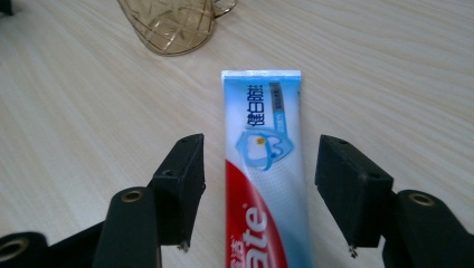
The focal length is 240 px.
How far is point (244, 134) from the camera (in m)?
0.140
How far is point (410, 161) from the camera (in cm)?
14.7
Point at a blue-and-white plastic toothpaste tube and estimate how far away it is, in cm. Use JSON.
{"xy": [267, 231], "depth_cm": 11.0}
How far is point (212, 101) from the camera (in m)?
0.186
